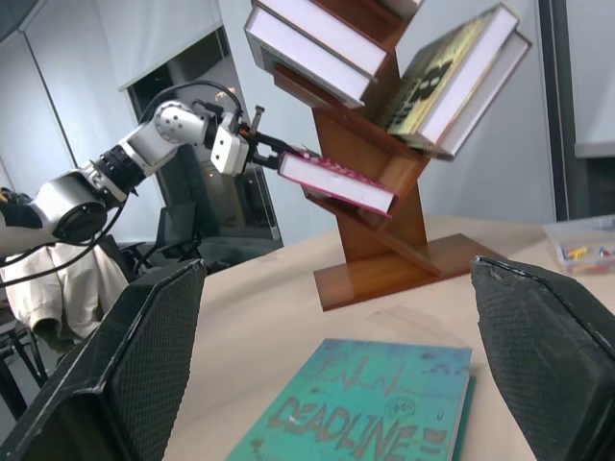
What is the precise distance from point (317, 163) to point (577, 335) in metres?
0.424

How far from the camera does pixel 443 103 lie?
430 mm

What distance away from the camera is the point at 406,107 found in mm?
511

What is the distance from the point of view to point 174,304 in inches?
3.11

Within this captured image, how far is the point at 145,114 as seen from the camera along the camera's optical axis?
0.534 meters

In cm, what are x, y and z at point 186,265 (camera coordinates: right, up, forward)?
(-2.7, -0.8, 9.0)

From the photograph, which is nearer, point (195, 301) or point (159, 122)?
point (195, 301)

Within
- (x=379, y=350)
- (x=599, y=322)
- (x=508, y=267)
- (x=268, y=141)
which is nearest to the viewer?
(x=599, y=322)

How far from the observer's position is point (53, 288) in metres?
1.360

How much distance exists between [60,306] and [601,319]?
1630 mm

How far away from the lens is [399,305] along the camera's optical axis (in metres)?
0.521

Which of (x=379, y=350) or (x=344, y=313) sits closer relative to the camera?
(x=379, y=350)

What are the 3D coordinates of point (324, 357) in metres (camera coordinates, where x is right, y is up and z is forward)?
(0.023, -0.133, 0.400)

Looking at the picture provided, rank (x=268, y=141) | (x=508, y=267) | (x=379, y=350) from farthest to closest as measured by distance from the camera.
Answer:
1. (x=268, y=141)
2. (x=379, y=350)
3. (x=508, y=267)

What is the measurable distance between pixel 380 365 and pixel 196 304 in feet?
1.003

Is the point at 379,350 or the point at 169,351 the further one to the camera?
the point at 379,350

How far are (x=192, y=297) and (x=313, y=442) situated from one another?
0.252 meters

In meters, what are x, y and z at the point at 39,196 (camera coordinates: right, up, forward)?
(-0.338, 0.046, 0.485)

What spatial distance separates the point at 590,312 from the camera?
6.5 centimetres

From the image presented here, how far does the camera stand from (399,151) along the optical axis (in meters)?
0.554

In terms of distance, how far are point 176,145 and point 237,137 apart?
0.117 m

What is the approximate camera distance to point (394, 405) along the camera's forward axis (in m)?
0.304

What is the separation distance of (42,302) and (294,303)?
1.159 metres
